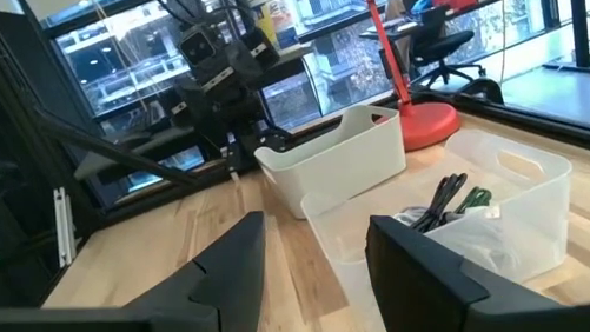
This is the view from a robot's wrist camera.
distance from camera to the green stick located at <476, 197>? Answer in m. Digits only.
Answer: 0.38
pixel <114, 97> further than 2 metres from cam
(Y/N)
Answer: Y
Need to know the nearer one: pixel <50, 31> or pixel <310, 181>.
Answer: pixel <310, 181>
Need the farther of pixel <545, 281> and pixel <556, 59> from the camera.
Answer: pixel <556, 59>
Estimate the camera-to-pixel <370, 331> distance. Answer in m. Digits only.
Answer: 0.30
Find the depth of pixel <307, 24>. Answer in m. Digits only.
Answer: 3.44
